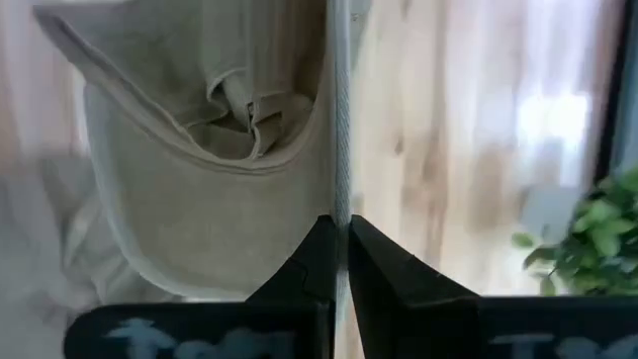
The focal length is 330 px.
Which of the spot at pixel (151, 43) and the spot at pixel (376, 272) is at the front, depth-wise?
The spot at pixel (376, 272)
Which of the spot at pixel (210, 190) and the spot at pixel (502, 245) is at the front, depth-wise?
The spot at pixel (210, 190)
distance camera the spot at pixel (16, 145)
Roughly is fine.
Roughly 27 centimeters
